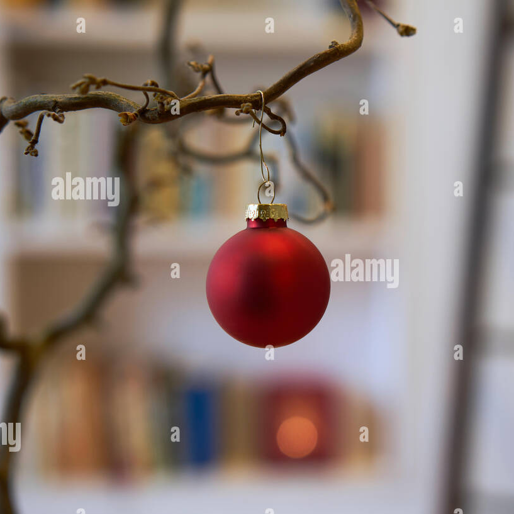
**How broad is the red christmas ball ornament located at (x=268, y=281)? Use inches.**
2.3 inches

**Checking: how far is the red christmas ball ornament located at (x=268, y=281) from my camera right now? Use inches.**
19.9 inches

